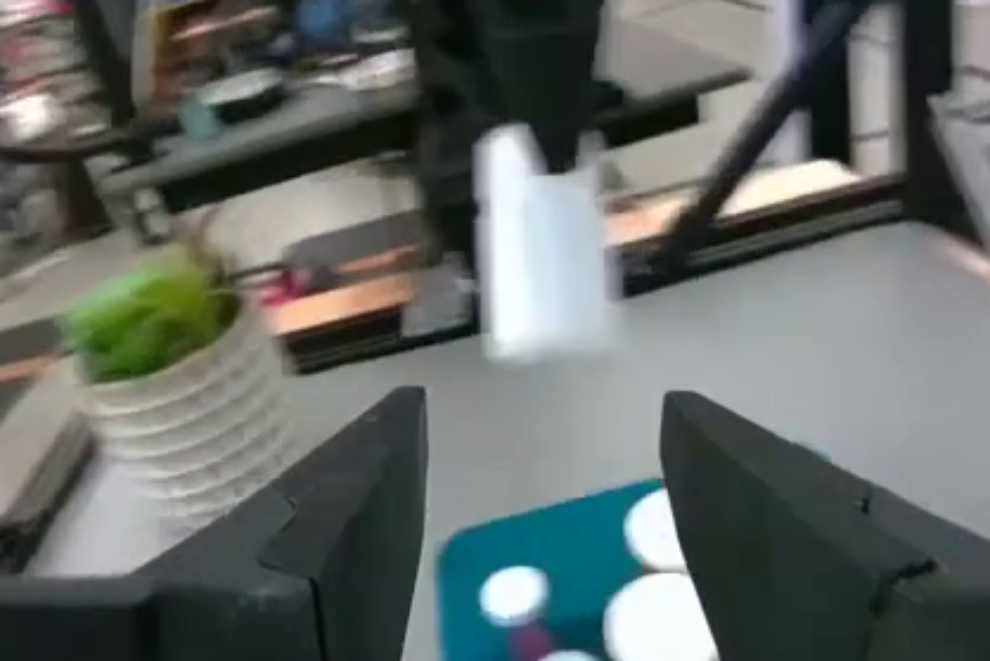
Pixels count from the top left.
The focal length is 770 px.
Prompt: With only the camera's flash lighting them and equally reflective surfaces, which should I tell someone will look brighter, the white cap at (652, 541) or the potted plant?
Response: The white cap

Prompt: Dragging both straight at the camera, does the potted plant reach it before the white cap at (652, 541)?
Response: No

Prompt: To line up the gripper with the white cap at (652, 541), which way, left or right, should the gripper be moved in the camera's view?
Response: Right

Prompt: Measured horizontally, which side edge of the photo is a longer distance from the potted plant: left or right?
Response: Right

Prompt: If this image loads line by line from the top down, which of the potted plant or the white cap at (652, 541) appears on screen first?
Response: The potted plant

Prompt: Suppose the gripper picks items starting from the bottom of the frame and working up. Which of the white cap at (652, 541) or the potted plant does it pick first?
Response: The white cap

